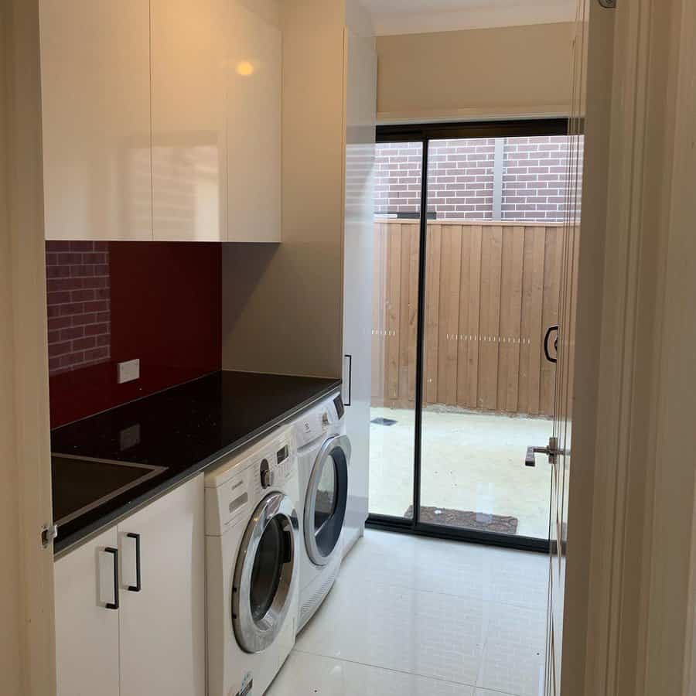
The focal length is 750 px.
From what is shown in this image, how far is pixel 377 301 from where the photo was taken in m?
3.94

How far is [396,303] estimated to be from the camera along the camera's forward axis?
3.94 m

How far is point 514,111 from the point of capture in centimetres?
348

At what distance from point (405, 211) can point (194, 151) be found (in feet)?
5.11

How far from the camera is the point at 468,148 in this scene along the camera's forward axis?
3.72 meters

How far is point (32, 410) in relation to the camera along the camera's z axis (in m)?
1.02

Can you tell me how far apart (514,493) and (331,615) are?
130 centimetres

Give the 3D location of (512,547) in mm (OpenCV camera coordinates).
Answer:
(847, 1027, 3861)

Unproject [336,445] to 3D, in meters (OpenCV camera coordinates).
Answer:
(-0.05, 0.41, 3.16)

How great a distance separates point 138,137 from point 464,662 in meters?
2.17

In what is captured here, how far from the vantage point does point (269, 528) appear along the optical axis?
2.51m

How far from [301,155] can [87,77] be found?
150cm

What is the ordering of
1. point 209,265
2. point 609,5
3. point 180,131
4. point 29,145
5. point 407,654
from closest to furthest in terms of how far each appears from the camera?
point 609,5 → point 29,145 → point 180,131 → point 407,654 → point 209,265

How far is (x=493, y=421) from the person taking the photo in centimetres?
395

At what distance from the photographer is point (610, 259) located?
633 millimetres

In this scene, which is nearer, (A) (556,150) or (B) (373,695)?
(B) (373,695)

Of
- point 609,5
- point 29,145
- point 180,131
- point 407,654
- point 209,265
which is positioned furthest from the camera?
point 209,265

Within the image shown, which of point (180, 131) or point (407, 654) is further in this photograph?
point (407, 654)

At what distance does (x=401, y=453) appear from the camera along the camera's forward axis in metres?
4.05

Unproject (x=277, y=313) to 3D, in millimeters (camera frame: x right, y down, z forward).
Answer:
(-326, -159, 3449)

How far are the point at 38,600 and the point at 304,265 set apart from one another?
2.45 meters

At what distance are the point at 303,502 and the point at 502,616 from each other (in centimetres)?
103

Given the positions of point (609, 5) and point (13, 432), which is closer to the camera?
point (609, 5)
